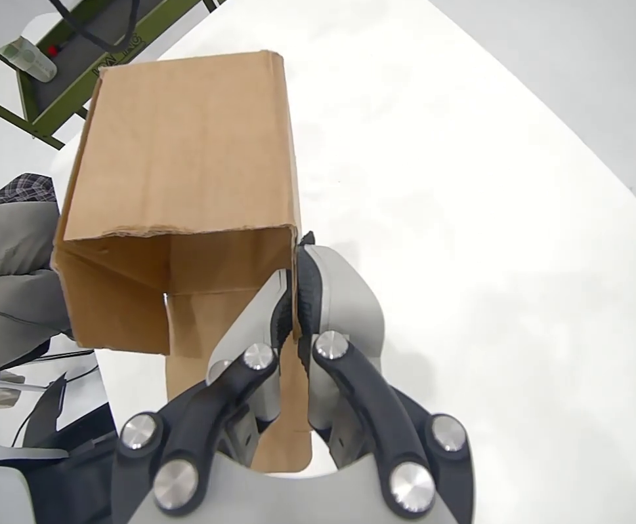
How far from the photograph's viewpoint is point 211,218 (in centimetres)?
10.6

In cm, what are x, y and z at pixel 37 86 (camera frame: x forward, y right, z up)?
(85.4, -84.2, 52.6)

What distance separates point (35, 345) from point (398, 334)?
2.431 feet

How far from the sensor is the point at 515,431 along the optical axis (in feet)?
0.852

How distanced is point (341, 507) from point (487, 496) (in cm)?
28.8

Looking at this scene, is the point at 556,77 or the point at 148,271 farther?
the point at 556,77

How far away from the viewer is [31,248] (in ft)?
1.996

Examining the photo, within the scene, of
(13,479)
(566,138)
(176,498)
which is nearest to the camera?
(176,498)

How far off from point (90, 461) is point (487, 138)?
95.3cm

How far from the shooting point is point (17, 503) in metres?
0.355

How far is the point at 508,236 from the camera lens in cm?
29.6

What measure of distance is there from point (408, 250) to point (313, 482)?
28.1cm

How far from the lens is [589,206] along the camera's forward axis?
11.05 inches

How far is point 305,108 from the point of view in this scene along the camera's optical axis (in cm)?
38.6

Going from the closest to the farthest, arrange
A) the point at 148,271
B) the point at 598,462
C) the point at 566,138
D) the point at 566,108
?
the point at 148,271, the point at 598,462, the point at 566,138, the point at 566,108

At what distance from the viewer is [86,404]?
0.680m

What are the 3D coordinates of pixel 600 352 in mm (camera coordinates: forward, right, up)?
(256, 236, -76)

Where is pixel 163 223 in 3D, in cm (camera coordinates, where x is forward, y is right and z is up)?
(10.5, -5.4, 1.3)

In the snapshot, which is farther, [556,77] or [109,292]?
[556,77]

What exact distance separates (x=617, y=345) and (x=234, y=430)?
0.327 m

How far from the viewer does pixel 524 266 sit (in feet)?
0.943

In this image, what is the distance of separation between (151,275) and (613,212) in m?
0.373

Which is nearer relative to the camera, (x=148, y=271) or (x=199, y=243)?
(x=148, y=271)
